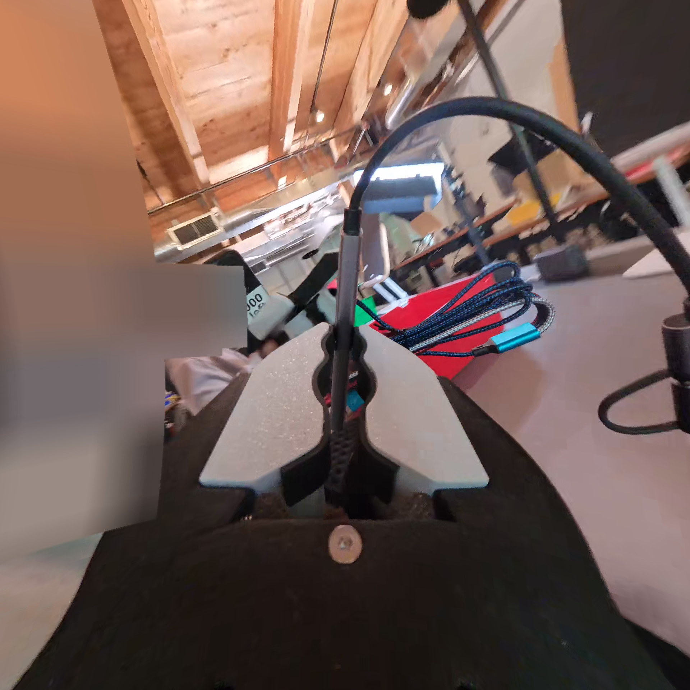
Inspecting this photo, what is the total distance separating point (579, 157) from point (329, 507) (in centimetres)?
32.8

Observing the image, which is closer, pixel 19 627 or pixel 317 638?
pixel 317 638

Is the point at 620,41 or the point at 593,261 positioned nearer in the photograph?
the point at 620,41

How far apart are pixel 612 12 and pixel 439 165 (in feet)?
1.637

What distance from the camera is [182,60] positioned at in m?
2.671

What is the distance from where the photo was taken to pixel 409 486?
66 mm

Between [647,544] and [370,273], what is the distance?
1.334 m

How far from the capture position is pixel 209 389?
0.367 meters

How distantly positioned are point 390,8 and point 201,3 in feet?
6.460

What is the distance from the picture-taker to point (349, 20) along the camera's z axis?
3213 millimetres

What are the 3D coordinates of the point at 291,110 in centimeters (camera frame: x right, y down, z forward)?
(-63.6, -279.5, 345.1)

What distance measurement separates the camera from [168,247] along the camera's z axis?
4308 millimetres

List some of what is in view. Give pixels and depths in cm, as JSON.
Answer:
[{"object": "slim grey hub", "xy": [346, 284], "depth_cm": 12.1}, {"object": "grey table", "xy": [560, 429], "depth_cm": 24.8}, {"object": "loose blue plug", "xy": [515, 337], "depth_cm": 14.6}]

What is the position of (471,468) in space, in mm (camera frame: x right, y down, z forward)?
(29, 29, 67)

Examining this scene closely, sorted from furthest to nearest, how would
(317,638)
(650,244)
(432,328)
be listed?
1. (650,244)
2. (432,328)
3. (317,638)

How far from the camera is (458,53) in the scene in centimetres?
361.5

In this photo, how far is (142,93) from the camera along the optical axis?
2766 mm

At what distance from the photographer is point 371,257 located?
1.375 meters
